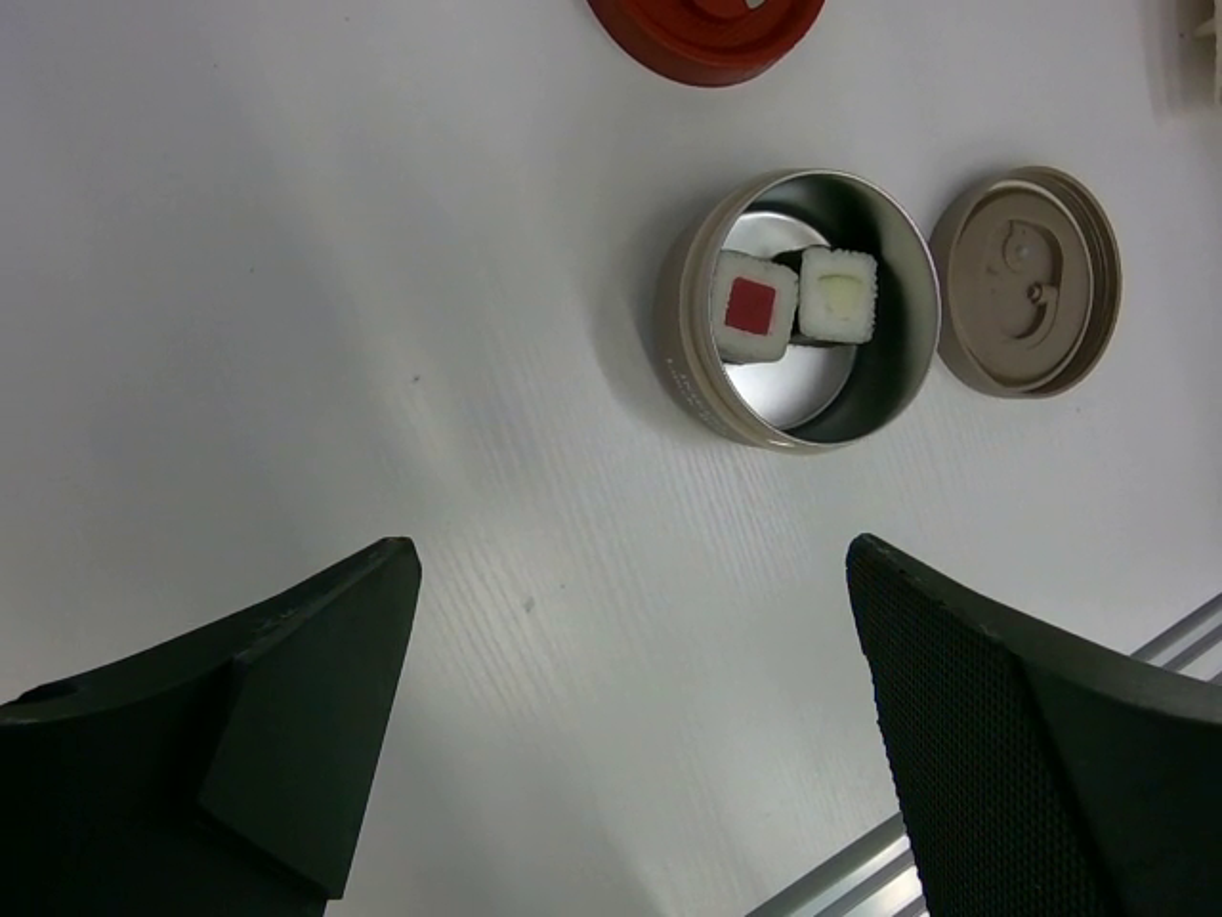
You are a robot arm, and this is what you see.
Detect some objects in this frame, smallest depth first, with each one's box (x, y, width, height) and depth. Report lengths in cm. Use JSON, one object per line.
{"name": "sushi roll", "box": [710, 250, 88, 113], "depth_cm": 30.7}
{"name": "sushi roll", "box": [779, 246, 97, 98], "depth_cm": 32.2}
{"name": "round metal tin", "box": [655, 170, 284, 285], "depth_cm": 34.8}
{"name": "brown round lid", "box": [934, 168, 187, 229], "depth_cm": 38.8}

